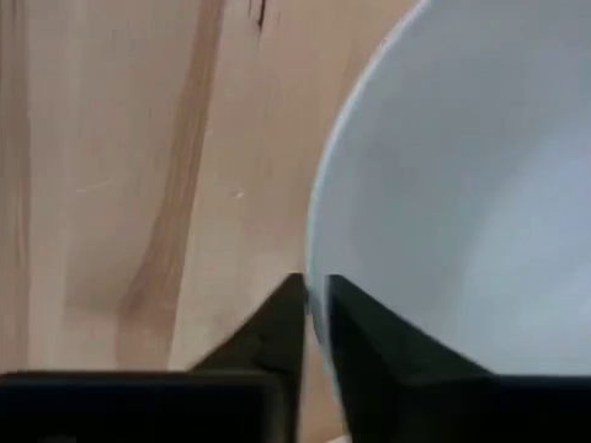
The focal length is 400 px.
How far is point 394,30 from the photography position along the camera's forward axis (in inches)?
5.09

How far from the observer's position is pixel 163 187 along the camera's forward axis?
0.450 ft

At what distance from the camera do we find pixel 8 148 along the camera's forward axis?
5.05 inches

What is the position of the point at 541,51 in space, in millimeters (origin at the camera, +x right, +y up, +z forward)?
(67, 47, 110)

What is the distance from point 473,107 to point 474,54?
15 mm

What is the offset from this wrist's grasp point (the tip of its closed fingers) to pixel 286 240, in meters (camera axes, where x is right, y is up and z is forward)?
(-0.011, 0.013, 0.038)

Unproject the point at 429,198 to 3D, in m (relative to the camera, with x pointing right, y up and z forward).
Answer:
(0.041, 0.007, 0.123)

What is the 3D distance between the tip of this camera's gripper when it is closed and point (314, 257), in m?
0.010

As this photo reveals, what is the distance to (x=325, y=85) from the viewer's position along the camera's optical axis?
132 millimetres

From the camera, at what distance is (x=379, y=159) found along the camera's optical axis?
11.3 centimetres

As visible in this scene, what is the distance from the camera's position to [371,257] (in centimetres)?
11.9

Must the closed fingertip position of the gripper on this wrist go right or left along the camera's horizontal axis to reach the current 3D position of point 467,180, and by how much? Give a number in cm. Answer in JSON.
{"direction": "right", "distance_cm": 4.6}

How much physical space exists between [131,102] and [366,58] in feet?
0.256

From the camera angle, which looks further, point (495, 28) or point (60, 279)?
point (60, 279)

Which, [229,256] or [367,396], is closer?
[367,396]

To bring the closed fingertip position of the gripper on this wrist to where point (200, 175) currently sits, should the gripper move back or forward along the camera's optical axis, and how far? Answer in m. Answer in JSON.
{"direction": "forward", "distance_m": 0.027}

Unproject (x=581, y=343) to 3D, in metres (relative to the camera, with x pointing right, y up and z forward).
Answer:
(0.098, -0.042, 0.137)

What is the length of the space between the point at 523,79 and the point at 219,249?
110mm

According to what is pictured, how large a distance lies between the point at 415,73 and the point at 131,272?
0.380ft

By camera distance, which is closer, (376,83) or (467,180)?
(376,83)

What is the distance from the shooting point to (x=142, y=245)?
5.61 inches

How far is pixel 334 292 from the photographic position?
0.094 meters

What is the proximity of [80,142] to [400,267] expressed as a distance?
11.1 cm

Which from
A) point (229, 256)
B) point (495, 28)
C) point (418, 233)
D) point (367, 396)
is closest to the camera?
point (367, 396)

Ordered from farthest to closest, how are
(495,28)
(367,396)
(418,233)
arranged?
(418,233) → (495,28) → (367,396)

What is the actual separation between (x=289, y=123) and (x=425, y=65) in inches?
1.85

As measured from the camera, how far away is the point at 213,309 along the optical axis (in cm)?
15.3
